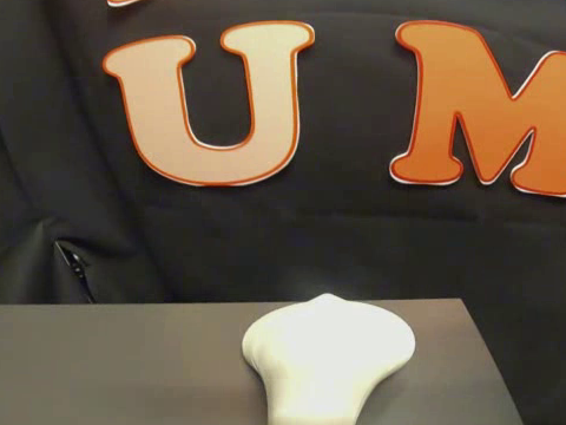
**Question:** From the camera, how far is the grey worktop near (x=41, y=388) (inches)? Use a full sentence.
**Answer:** The camera is separated from the grey worktop near (x=41, y=388) by 8.4 inches.

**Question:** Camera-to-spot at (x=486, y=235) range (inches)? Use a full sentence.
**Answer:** The scene depth at the spot at (x=486, y=235) is 25.1 inches.

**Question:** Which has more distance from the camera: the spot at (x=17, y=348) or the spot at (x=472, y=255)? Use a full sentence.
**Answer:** When the spot at (x=472, y=255) and the spot at (x=17, y=348) are compared by camera distance, the farther is the spot at (x=472, y=255).

